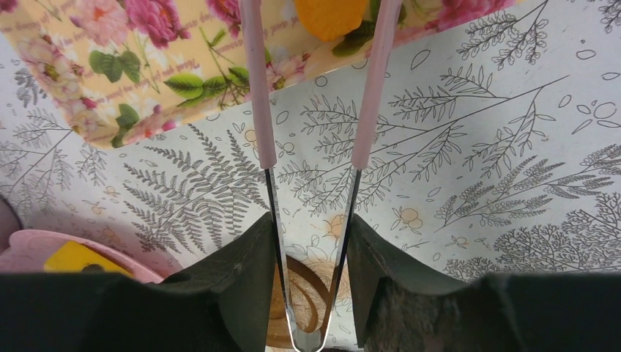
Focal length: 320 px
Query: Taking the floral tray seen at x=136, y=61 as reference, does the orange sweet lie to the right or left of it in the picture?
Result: right
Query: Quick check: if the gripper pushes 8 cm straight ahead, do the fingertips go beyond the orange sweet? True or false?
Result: true
